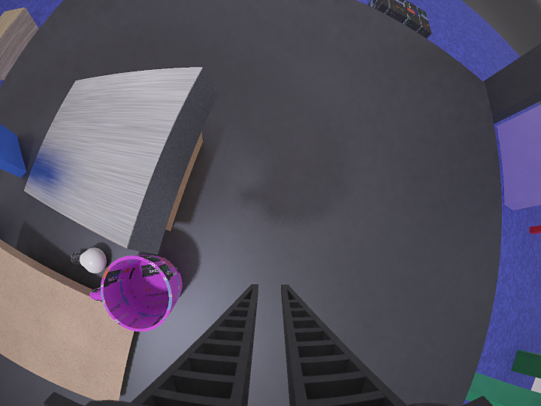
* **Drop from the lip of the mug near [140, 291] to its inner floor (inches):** 3
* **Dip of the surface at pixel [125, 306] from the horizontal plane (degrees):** 89
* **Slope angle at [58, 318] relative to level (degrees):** 13
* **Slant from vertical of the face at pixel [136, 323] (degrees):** 0
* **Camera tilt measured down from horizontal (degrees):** 75
